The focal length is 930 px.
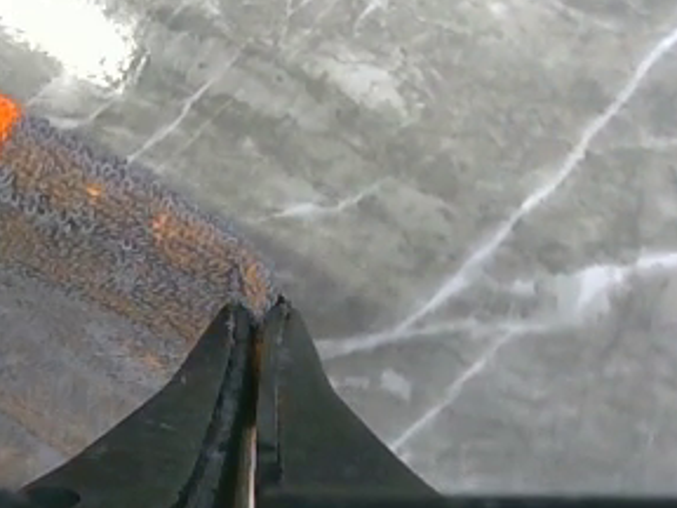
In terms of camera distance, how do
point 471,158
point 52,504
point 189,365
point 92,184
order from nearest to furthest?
point 52,504 → point 189,365 → point 92,184 → point 471,158

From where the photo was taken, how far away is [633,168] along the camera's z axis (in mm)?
238

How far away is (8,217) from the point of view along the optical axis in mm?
208

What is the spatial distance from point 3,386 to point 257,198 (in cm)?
7.7

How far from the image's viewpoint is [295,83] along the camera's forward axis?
0.226 meters

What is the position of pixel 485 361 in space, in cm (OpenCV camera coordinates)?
(3.7, 2.7, 23.8)

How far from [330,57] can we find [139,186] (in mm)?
56

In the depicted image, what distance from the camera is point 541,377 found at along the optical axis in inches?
9.46

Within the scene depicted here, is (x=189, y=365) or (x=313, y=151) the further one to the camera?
(x=313, y=151)

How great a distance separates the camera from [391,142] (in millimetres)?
230

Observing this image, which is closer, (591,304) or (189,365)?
(189,365)

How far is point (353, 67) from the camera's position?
22.7 centimetres

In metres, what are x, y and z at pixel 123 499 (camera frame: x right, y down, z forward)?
(-0.017, 0.020, 0.075)

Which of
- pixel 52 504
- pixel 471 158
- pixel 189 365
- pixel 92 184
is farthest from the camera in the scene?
pixel 471 158

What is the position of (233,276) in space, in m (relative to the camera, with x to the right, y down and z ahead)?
(-0.025, 0.005, 0.223)

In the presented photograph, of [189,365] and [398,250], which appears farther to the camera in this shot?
[398,250]

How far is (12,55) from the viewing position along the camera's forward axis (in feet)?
0.715

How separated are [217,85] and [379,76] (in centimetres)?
4.0

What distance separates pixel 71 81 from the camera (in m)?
0.220

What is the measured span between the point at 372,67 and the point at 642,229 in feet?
0.264

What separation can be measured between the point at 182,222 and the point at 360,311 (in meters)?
0.050

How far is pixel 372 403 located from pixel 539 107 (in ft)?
0.280

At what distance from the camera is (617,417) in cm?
24.4
